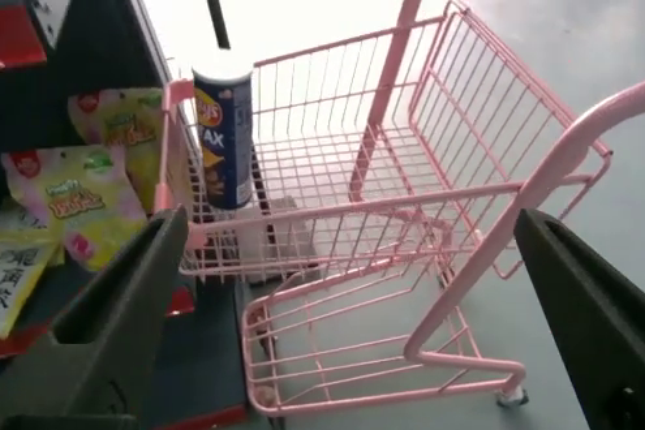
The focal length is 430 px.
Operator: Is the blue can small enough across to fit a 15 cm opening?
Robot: yes
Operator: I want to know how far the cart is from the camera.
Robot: 51.1 cm
